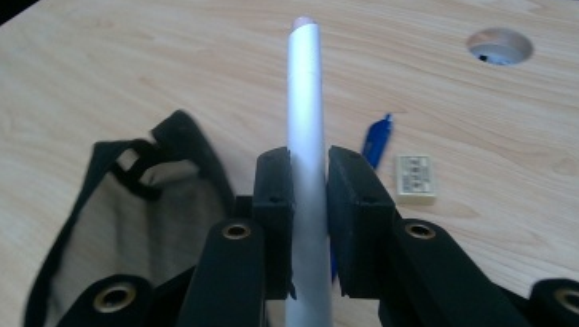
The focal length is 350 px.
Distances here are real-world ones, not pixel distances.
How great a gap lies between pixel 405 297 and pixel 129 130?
283 mm

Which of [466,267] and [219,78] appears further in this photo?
[219,78]

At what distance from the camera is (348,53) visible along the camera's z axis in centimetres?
31.6

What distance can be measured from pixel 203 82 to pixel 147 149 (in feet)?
0.373

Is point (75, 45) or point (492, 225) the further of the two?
point (75, 45)

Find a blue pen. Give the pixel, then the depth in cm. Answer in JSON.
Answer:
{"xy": [378, 139], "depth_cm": 24.7}

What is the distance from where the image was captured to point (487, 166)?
0.235 metres

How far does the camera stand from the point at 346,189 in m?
0.083

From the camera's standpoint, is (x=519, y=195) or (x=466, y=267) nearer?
(x=466, y=267)

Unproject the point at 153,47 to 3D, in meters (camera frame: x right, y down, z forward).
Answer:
(-0.144, -0.124, 0.361)

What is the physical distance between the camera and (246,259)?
64 millimetres

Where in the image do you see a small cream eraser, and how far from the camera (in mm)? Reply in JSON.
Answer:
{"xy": [417, 181], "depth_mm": 221}

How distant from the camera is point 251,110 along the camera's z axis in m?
0.290

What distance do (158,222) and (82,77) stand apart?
209 mm

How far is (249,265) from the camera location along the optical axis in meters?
0.063

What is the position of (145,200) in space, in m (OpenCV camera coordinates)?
(-0.105, 0.027, 0.249)

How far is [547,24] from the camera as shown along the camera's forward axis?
307 mm

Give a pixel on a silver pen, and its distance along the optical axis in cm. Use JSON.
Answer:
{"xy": [303, 115], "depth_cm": 11.1}

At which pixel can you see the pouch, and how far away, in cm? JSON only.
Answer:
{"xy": [134, 235], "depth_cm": 23.4}

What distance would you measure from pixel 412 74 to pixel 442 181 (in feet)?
0.342

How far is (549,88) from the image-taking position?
267 millimetres
